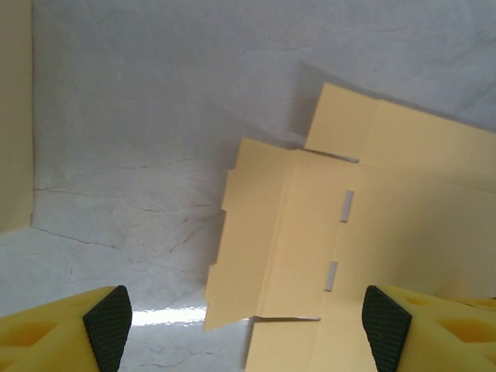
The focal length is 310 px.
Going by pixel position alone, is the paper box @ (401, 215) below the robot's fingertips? no
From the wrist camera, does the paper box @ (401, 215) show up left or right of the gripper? right
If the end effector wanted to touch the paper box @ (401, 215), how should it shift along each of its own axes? 10.4 centimeters to the right, 3.2 centimeters down, 10.3 centimeters forward
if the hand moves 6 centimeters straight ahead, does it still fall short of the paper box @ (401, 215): yes
